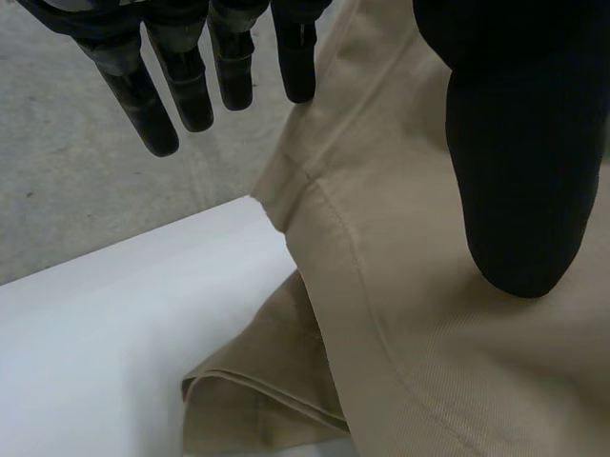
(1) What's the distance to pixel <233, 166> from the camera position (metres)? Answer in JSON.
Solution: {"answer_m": 0.615}
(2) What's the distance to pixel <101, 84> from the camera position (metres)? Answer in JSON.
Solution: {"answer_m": 0.499}
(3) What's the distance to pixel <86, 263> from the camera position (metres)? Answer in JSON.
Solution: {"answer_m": 0.484}
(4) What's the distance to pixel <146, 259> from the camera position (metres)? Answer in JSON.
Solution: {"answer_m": 0.431}
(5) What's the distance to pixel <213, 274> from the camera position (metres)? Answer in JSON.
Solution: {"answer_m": 0.339}
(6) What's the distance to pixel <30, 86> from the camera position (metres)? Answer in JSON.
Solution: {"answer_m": 0.462}
